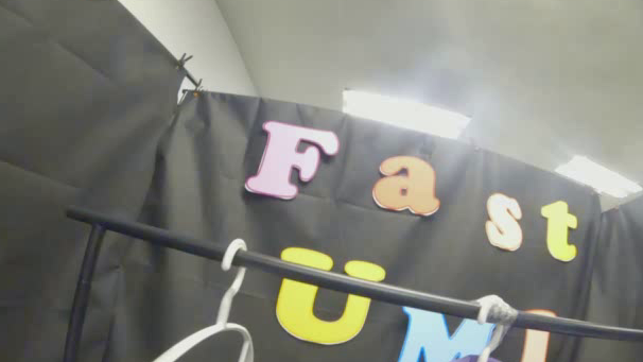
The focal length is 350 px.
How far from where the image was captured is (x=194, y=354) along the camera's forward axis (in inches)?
32.10

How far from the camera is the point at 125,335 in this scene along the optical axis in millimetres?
814

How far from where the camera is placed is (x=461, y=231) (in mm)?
1140

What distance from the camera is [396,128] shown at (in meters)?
1.34

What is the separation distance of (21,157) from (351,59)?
8.272 feet

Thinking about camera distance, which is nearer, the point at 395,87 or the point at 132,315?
the point at 132,315

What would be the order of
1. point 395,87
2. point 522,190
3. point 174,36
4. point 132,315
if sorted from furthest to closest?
point 395,87
point 174,36
point 522,190
point 132,315

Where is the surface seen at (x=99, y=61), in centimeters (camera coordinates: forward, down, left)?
(89.2, -49.7, 69.3)

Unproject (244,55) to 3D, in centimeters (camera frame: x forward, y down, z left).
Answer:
(284.8, -131.4, 62.4)

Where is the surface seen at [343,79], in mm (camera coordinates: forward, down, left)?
(2940, -1040, -230)

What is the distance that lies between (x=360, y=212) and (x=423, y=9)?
1.79m

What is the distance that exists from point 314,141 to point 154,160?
602mm

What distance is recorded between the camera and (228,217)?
3.502ft

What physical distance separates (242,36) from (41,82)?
86.84 inches

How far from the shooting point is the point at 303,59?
2.78 meters

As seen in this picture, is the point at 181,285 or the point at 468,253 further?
the point at 468,253

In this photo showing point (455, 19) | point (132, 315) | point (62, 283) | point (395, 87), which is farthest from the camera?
point (395, 87)

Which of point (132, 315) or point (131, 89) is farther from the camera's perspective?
point (131, 89)

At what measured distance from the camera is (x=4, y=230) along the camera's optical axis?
0.55 meters

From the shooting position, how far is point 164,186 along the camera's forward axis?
1069 millimetres

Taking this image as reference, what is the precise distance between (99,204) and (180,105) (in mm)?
604

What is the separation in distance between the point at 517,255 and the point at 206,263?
112.6cm

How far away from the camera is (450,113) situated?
9.660 feet
